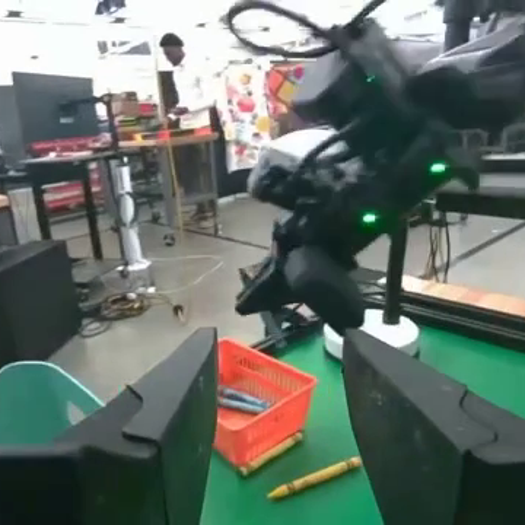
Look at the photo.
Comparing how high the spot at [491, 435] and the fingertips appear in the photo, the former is lower.
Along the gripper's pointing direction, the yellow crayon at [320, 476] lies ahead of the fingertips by 23.1 centimetres.
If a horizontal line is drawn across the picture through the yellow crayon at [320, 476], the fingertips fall above it.
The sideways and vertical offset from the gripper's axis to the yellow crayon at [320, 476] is 6.1 centimetres to the right and 26.0 centimetres down.
